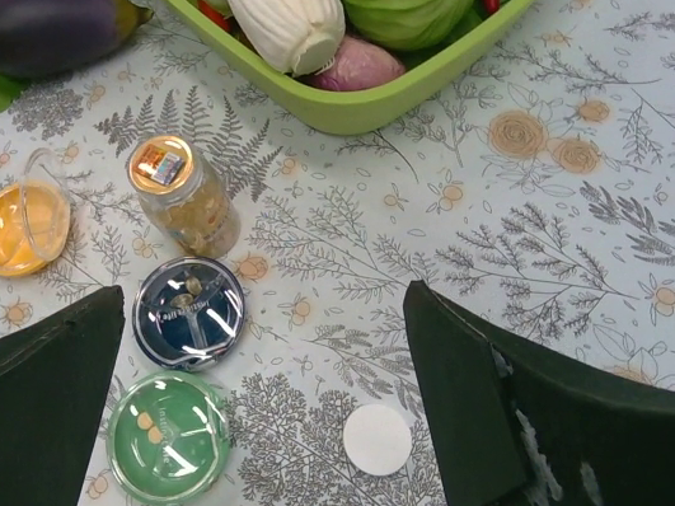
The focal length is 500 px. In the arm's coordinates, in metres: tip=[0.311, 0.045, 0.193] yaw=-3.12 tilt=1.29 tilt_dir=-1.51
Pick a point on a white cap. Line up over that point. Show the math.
White cap: pixel (376, 431)
Where the gripper would land: (305, 377)
Error right in the image ≈ 0.040 m
Error up in the image ≈ -0.032 m
Image right, in the arm's axes = (cos(yaw), sin(yaw)) = (cos(-3.12), sin(-3.12)) = (-1.000, -0.022)
Image up, in the arm's axes = (-sin(yaw), cos(yaw)) = (0.022, -1.000)
Move = error right × image right + error up × image up = 0.040 × (-1.000, -0.022) + (-0.032) × (0.022, -1.000) = (-0.041, 0.031) m
Goal = tip + move = (0.311, 0.045) + (-0.041, 0.031) = (0.270, 0.076) m
Length of the move = √((-0.041)² + 0.031²) = 0.051 m
Lined up already (within 0.02 m)? 0.051 ≥ 0.02, so no
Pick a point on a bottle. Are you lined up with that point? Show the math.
Bottle: pixel (184, 201)
Where the gripper would land: (305, 377)
Error right in the image ≈ -0.058 m
Error up in the image ≈ 0.084 m
Image right, in the arm's axes = (cos(yaw), sin(yaw)) = (cos(-3.12), sin(-3.12)) = (-1.000, -0.022)
Image up, in the arm's axes = (-sin(yaw), cos(yaw)) = (0.022, -1.000)
Move = error right × image right + error up × image up = -0.058 × (-1.000, -0.022) + 0.084 × (0.022, -1.000) = (0.060, -0.083) m
Goal = tip + move = (0.311, 0.045) + (0.060, -0.083) = (0.371, -0.038) m
Length of the move = √(0.060² + (-0.083)²) = 0.102 m
Lined up (within 0.02 m)? 0.102 ≥ 0.02, so no
